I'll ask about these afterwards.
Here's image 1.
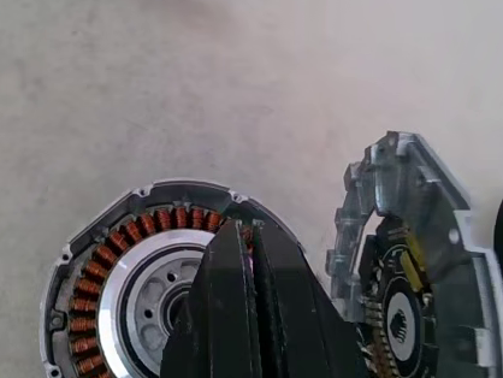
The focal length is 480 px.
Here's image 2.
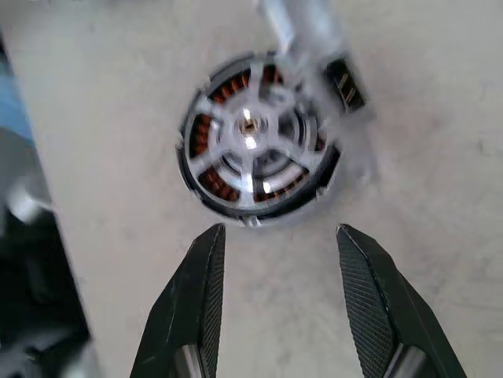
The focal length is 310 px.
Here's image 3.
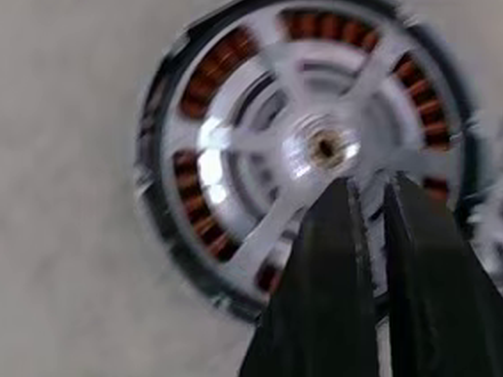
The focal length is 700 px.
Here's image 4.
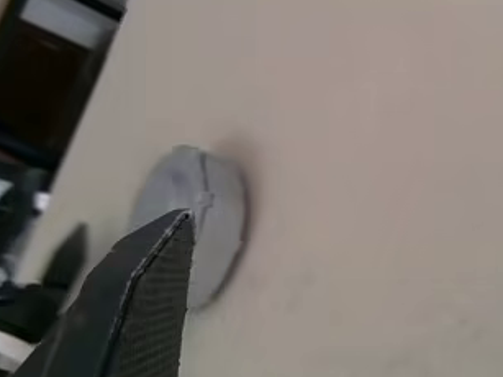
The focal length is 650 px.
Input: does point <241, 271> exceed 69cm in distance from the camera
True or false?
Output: False
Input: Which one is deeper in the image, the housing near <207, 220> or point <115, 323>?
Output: The housing near <207, 220>
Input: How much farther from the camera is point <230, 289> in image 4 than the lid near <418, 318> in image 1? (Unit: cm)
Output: 19.4cm
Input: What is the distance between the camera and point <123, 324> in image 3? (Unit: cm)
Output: About 17.4cm
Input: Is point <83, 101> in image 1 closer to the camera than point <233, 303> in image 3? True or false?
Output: False
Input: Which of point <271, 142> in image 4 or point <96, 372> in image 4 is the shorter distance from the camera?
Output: Point <96, 372> in image 4
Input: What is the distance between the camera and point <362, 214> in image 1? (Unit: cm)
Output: About 14.7cm
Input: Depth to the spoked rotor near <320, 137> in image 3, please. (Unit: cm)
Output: About 13.2cm
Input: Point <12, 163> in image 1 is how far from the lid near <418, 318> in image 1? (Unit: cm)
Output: About 14.8cm
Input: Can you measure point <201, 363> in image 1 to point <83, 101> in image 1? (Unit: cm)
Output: About 15.8cm
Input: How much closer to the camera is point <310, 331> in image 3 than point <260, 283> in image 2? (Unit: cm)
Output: 9.3cm
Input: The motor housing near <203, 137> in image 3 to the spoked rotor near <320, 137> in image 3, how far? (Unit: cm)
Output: About 2.2cm
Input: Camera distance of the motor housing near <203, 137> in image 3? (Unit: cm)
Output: About 13.5cm
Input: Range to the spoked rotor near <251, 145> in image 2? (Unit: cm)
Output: About 15.0cm
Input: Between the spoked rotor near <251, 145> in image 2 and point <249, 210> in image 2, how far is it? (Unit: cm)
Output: About 3.1cm
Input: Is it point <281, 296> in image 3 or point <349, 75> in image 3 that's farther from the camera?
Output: Point <349, 75> in image 3
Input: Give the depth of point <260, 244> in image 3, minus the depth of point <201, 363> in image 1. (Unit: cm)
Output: 6.5cm
